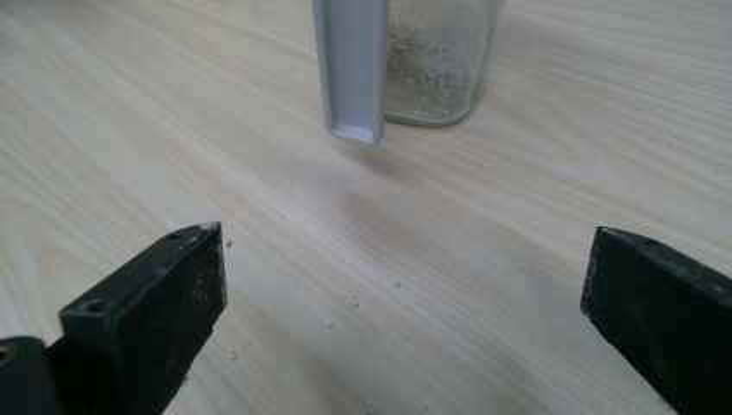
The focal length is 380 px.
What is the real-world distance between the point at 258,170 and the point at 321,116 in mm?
42

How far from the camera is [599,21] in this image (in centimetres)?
22.4

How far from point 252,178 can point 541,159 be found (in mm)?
125

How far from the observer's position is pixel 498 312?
12.5 cm

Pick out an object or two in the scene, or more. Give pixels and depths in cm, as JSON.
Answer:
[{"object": "grey handle", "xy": [353, 71], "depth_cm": 12.3}]

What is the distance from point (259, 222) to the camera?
149mm

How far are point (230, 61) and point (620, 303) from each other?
0.214 meters

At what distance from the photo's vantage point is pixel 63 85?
0.206 meters

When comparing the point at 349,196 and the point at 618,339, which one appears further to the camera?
the point at 349,196

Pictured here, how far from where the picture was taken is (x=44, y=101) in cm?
19.9

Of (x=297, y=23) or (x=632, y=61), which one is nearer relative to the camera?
(x=632, y=61)

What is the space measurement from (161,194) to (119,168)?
2.9 centimetres

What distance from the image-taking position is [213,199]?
15.6cm

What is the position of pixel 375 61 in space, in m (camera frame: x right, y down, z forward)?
(0.003, -0.046, 0.118)

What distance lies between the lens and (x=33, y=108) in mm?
196

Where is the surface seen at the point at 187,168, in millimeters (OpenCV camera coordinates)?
(-79, -17, 167)

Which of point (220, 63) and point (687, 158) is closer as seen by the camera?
point (687, 158)

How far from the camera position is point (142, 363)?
61 mm
